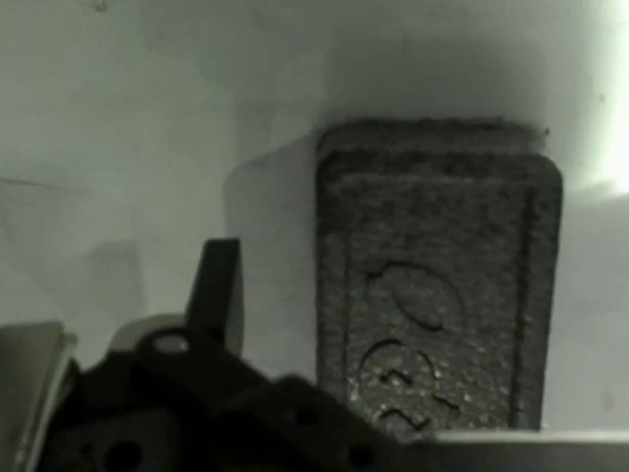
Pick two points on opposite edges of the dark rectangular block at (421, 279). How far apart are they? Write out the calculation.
Actual size ≈ 4.9 cm
Edge pixels: (318, 279), (552, 279)
Apparent size = 552 - 318 = 234 px
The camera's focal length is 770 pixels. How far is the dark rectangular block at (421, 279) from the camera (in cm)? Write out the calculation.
Depth = focal length * actual size / apparent size = 770 * 4.9 / 234 = 16.1 cm
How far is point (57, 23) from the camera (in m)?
0.185
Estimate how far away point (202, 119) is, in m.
0.186
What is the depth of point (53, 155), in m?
0.193
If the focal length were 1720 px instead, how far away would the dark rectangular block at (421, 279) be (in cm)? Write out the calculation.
Depth = focal length * actual size / apparent size = 1720 * 4.9 / 234 = 36.0 cm
